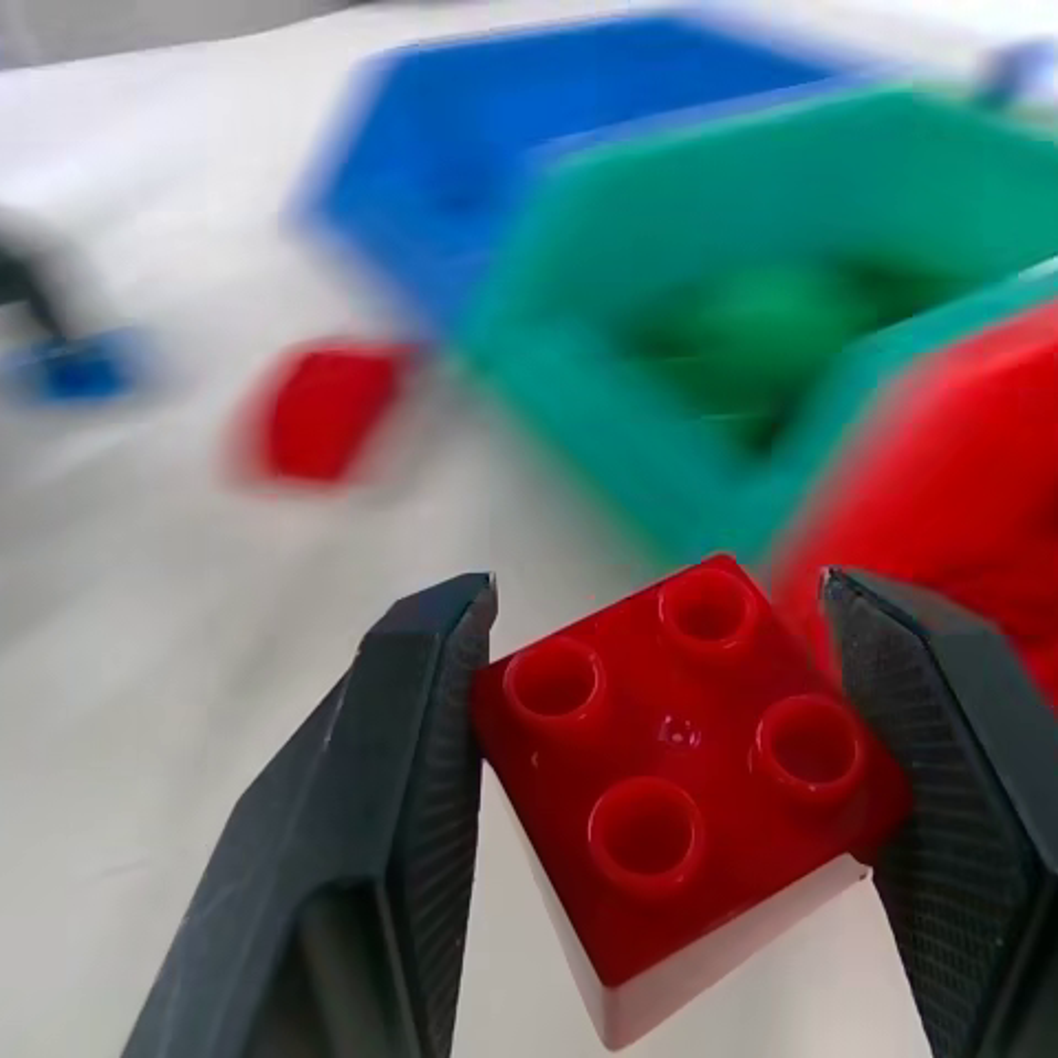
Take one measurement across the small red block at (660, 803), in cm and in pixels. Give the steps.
True span ≈ 3.1 cm
Edges: (533, 866), (852, 711)
Span in the image = √((852 - 533)² + (866 - 711)²) = 355 px
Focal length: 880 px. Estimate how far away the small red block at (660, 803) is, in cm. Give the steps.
Depth = focal length · true span / span in the image = 880 · 3.1 / 355 = 7.7 cm
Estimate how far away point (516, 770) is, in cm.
8.1
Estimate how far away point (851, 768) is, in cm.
7.5
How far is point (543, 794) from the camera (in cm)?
7.9
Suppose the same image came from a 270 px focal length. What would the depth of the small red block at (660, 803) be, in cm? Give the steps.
Depth = focal length · true span / span in the image = 270 · 3.1 / 355 = 2.4 cm
